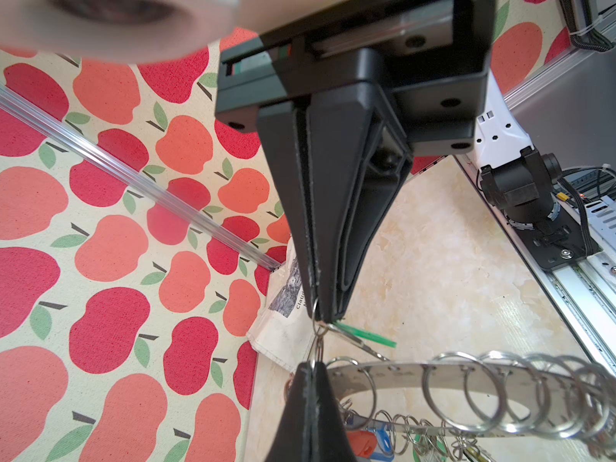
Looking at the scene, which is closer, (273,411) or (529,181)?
(529,181)

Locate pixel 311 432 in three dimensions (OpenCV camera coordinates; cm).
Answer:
(0.1, 4.7, 6.5)

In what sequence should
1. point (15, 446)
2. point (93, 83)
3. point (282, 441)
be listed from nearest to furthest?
point (282, 441) < point (15, 446) < point (93, 83)

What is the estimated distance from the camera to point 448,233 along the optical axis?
53.5 centimetres

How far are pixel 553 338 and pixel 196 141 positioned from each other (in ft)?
2.713

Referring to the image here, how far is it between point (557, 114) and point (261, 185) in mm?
708

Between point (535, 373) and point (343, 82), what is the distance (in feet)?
0.393

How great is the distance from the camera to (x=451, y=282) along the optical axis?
0.482m

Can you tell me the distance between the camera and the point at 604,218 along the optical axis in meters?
0.367

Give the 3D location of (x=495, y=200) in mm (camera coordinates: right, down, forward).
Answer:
(273, -42, 373)

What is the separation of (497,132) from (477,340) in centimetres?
29.4

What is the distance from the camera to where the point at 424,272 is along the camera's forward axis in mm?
532

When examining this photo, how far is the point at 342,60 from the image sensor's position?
77 millimetres

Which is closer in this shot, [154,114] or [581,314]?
[581,314]

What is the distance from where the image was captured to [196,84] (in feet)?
2.016

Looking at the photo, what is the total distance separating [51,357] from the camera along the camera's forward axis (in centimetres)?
52.8

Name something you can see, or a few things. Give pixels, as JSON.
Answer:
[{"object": "green-tagged key", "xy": [367, 336]}, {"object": "keyring", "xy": [446, 372]}]

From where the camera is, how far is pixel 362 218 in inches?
4.67
